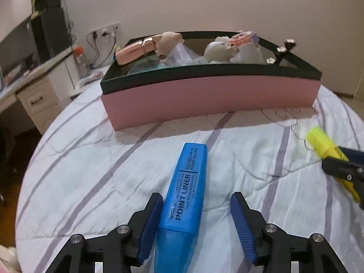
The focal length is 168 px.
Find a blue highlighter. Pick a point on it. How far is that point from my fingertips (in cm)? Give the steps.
Where the fingertips would meet: pixel (194, 198), depth ~ 13.1 cm
Blue highlighter: pixel (183, 208), depth ~ 10.0 cm
Forward = object depth - fingertip depth = 10.0 - 13.1 = -3.1 cm
Right of the fingertips ~ -0.7 cm
Down from the fingertips ~ -0.1 cm
Straight-line distance = sqrt(forward**2 + right**2 + down**2) = sqrt((-3.1)**2 + (-0.7)**2 + (-0.1)**2) = 3.2 cm
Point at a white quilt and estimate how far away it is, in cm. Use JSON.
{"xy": [96, 171], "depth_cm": 13.2}
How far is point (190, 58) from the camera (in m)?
0.179
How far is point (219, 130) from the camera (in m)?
0.167
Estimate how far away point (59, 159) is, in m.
0.138
